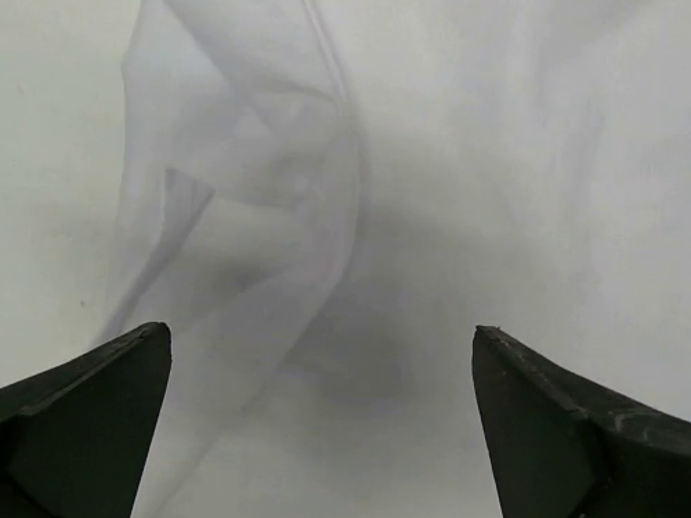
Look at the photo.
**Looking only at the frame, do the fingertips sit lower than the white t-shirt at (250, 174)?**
Yes.

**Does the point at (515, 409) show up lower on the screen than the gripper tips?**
Yes.

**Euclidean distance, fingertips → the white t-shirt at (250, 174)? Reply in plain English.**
Measured from the fingertips, the white t-shirt at (250, 174) is 87 mm away.

